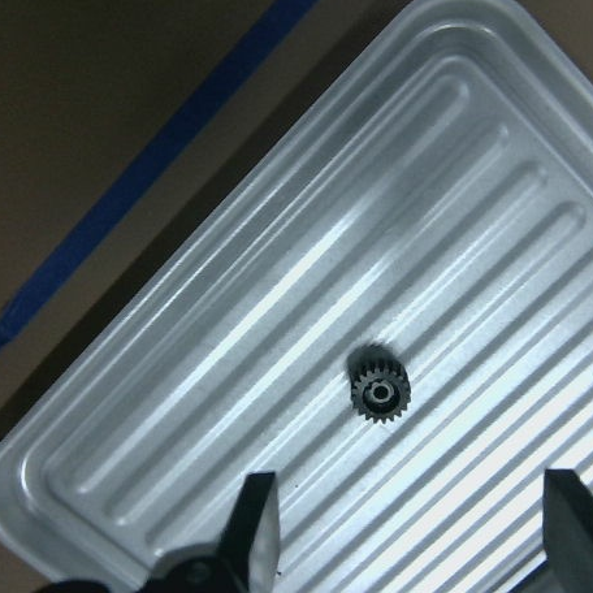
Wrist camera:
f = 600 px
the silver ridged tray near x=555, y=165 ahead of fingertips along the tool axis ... 6.3 centimeters
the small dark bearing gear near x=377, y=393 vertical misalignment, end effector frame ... up by 0.9 centimeters
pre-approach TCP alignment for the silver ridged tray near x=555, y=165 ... right by 5.5 centimeters; up by 9.2 centimeters
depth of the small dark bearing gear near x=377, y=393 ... 22.3 centimeters
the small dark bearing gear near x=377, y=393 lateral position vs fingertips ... left by 0.7 centimeters
